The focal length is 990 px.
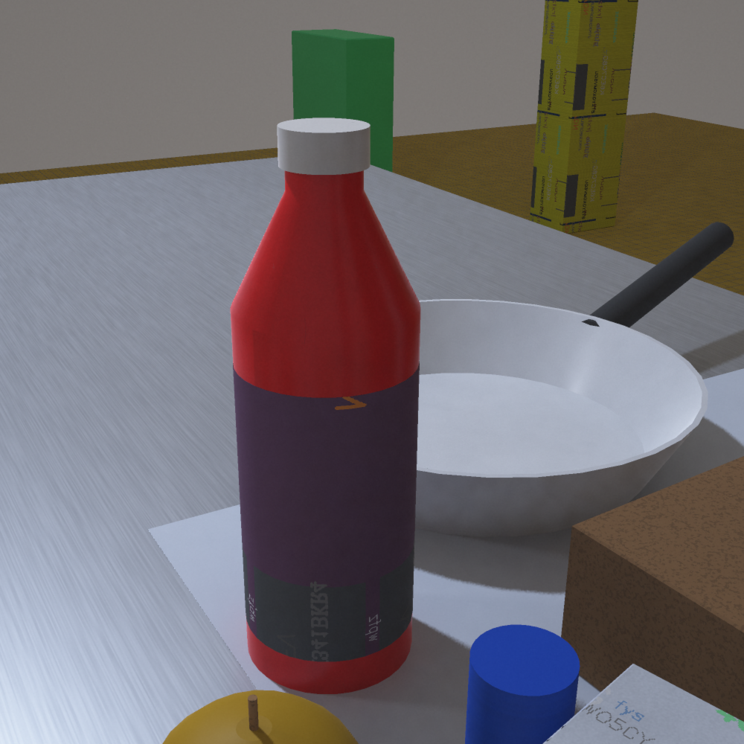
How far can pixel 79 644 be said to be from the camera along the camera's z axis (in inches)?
15.53

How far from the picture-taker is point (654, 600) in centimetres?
33.6

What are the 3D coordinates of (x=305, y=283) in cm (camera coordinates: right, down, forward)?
(-2.1, -2.8, 31.5)

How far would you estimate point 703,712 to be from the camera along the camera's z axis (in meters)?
0.238

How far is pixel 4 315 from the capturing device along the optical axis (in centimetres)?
74.9

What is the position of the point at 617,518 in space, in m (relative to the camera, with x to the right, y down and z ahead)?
(0.091, 0.054, 0.367)

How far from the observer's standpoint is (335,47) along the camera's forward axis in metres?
3.496

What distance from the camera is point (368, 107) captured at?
11.665ft

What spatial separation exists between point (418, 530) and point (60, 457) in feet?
0.672

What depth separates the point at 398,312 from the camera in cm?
32.5

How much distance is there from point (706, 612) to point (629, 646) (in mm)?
42

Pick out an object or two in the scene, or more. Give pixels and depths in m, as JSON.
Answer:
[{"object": "pan", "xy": [550, 405], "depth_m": 0.596}]

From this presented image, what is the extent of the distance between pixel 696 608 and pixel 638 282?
366 millimetres

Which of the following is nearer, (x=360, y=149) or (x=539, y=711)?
(x=539, y=711)

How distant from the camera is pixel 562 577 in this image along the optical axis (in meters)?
0.439

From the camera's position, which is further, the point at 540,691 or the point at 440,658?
the point at 440,658

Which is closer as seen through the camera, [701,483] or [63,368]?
[701,483]

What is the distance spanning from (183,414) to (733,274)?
289.6 cm
